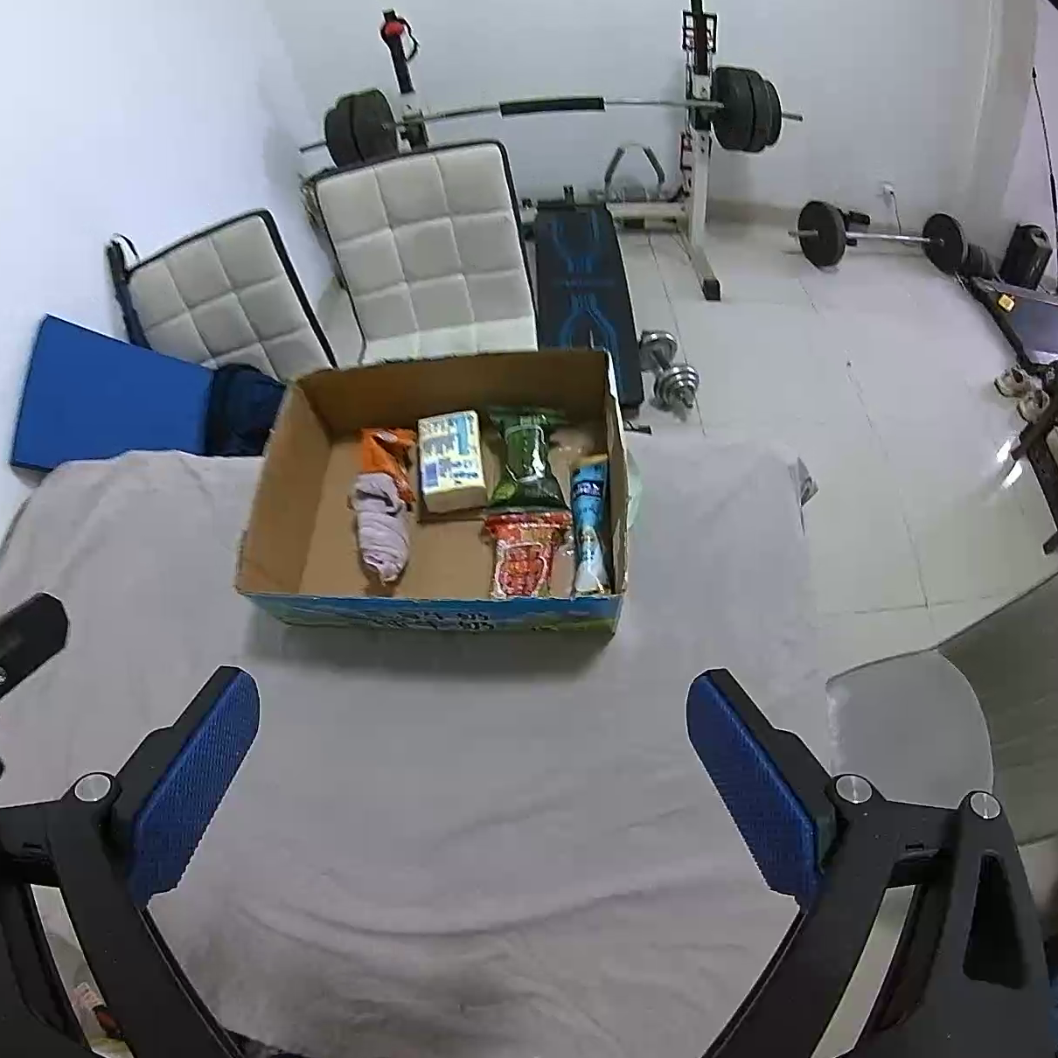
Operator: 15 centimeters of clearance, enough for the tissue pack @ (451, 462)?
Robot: Yes
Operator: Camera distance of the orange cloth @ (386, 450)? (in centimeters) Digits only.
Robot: 64.3
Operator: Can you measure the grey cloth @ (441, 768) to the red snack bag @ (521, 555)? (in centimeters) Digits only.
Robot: 23.5
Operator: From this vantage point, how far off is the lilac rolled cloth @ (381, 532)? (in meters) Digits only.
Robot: 0.584
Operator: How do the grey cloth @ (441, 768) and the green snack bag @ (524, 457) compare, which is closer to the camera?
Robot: grey cloth
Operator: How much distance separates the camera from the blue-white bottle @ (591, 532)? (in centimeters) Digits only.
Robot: 56.1
